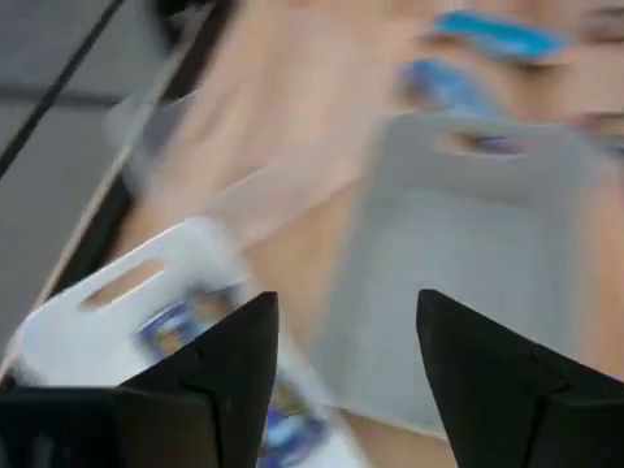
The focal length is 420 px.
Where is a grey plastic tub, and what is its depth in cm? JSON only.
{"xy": [467, 221], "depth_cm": 32.4}
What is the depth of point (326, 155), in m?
0.38
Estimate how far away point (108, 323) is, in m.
0.28
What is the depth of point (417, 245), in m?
0.32
